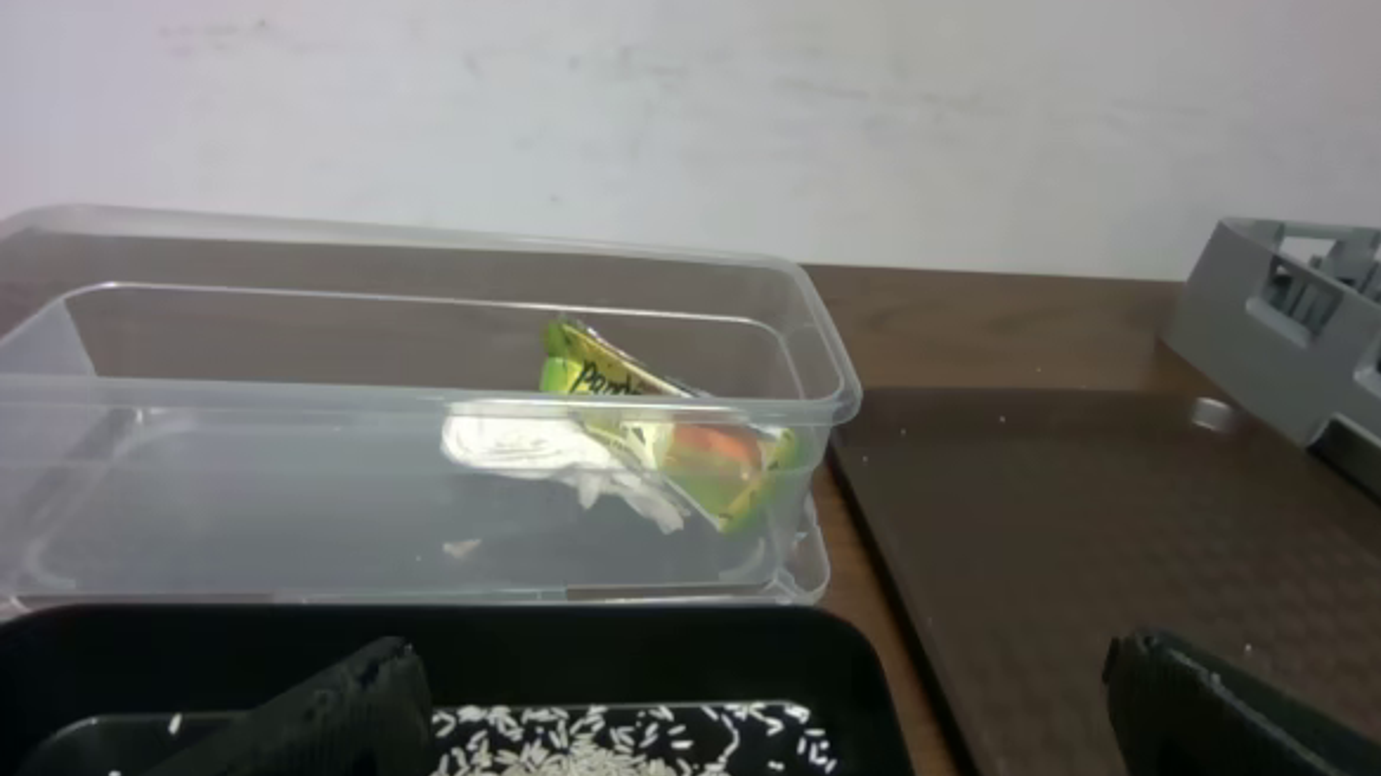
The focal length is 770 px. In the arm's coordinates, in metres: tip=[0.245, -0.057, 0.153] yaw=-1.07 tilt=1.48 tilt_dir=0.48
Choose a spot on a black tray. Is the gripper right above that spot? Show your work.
Black tray: at (107, 668)
Spot straight below the gripper: below the picture
Offset right in the picture ≈ -0.178 m
Offset up in the picture ≈ 0.092 m
Picture right, in the arm's axes = (cos(yaw), sin(yaw)) = (cos(-1.07), sin(-1.07)) = (0.480, -0.877)
Picture up, in the arm's axes = (-sin(yaw), cos(yaw)) = (0.877, 0.480)
Move = offset right · picture right + offset up · picture up = -0.178 · (0.480, -0.877) + 0.092 · (0.877, 0.480) = (-0.005, 0.200) m
New position = tip + move = (0.245, -0.057) + (-0.005, 0.200) = (0.240, 0.143) m
Length of the move = √((-0.005)² + 0.200²) = 0.200 m
Lined up (within 0.02 m)? 0.200 ≥ 0.02, so no
